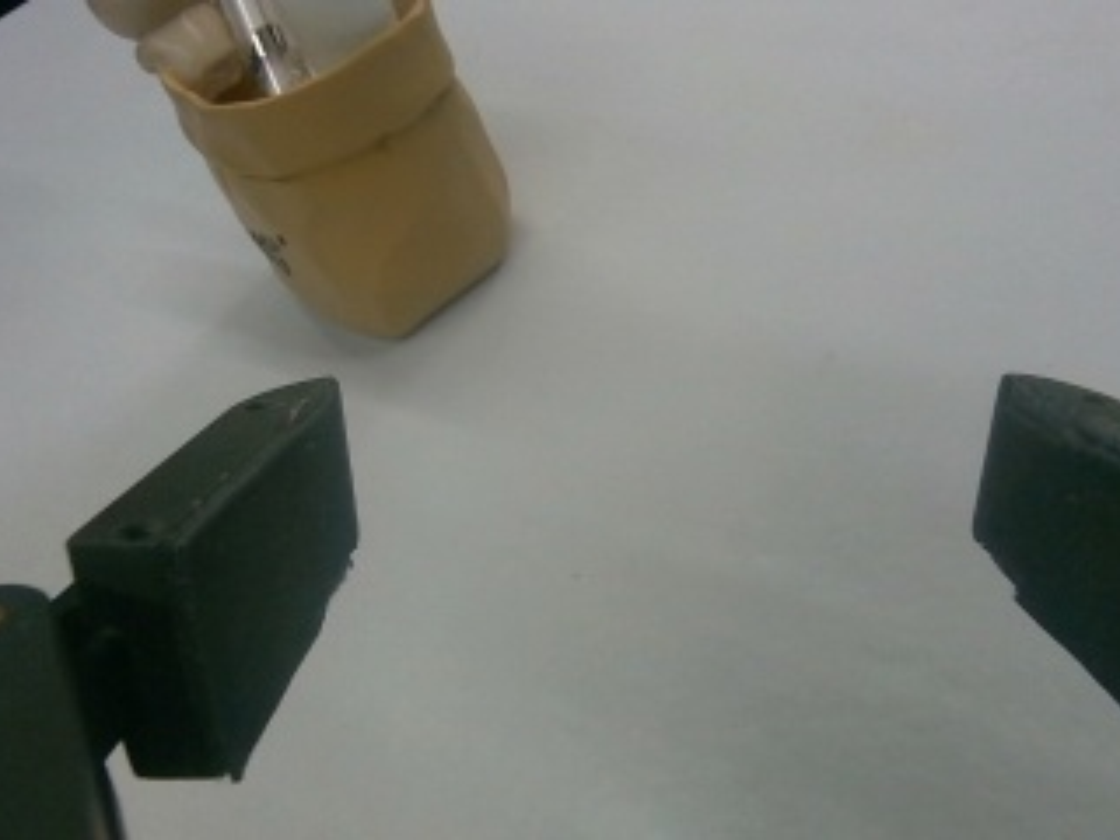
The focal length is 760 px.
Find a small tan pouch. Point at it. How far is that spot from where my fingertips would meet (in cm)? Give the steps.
Where the fingertips would meet: at (671, 464), depth ≈ 11.2 cm
Small tan pouch: at (358, 169), depth ≈ 18.2 cm
Forward = object depth − fingertip depth = 18.2 − 11.2 = 7.0 cm
Right of the fingertips ≈ -6.9 cm
Down from the fingertips ≈ -6.6 cm
Straight-line distance = √(forward² + right² + down²) = √(7.0² + (-6.9)² + (-6.6)²) = 11.8 cm
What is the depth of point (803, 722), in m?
0.14
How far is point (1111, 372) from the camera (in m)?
0.17
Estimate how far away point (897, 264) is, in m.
0.20
